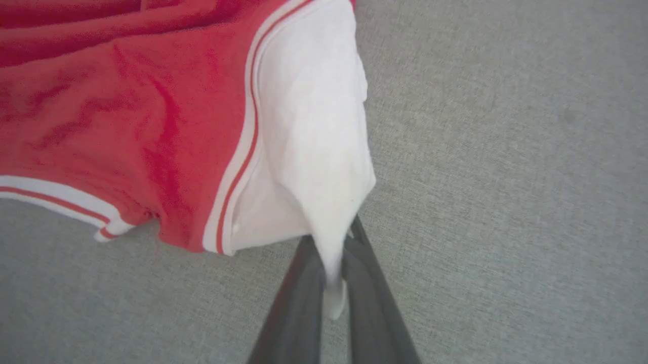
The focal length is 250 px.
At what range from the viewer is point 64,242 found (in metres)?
0.138

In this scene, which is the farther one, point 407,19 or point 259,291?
point 407,19

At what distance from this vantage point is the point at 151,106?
0.144m

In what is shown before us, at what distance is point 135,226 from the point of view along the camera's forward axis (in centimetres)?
13.6

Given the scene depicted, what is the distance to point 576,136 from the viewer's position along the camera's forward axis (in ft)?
0.506

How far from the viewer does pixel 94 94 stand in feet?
0.459

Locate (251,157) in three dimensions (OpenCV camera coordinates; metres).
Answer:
(-0.039, -0.012, 0.132)

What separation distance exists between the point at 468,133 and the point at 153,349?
0.217 metres

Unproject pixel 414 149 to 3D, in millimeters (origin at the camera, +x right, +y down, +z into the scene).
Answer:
(53, -18, 147)

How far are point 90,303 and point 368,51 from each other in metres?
0.222

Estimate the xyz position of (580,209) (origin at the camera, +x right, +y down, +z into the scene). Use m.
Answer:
(0.154, 0.018, 0.145)

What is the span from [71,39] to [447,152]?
237mm

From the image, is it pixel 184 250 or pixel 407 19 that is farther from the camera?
pixel 407 19

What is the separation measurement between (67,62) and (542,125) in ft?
0.955

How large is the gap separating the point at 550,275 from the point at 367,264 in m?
0.140

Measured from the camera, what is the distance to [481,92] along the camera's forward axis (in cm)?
15.6

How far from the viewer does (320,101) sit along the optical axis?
105 millimetres

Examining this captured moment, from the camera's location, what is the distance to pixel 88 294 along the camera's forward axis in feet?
0.442

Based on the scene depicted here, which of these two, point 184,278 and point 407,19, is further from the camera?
point 407,19

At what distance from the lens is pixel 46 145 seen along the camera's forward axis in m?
0.139

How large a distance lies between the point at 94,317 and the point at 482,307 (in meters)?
0.216
